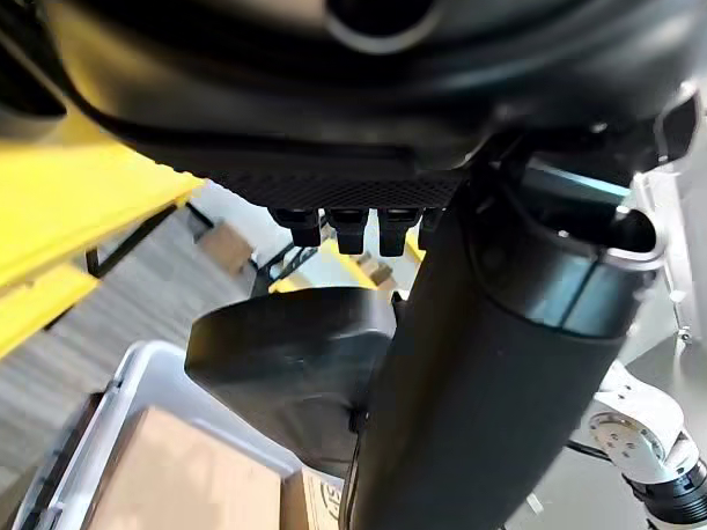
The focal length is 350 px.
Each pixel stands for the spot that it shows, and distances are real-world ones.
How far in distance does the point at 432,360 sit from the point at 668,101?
52 mm

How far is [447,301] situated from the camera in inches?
2.33

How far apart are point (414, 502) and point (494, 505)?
17 mm

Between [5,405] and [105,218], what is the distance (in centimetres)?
61.7

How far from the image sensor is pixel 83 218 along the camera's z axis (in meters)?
0.433

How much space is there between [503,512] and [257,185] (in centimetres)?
9.0

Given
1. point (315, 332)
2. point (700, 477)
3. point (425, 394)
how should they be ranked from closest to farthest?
point (425, 394) → point (315, 332) → point (700, 477)

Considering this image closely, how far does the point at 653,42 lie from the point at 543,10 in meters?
0.014

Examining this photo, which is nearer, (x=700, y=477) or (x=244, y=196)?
(x=244, y=196)

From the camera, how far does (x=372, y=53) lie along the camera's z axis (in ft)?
0.142

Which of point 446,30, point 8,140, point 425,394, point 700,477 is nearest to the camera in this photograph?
point 446,30

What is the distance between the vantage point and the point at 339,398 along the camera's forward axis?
13.4 centimetres

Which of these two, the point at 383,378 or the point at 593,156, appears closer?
the point at 593,156

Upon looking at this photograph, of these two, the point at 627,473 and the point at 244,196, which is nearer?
the point at 244,196

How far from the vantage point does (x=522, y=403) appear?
0.187 feet

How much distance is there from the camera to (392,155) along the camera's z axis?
0.177ft

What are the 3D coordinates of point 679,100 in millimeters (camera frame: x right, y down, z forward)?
(45, -23, 46)

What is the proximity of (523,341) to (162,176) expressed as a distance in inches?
29.08

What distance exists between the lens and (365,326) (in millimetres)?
127

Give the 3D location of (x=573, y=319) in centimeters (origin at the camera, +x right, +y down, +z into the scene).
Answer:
(3.2, 0.8, 4.9)

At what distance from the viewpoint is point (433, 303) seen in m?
0.063

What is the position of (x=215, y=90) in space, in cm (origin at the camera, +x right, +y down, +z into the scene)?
(-1.8, -2.3, 4.9)

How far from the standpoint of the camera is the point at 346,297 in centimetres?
13.7
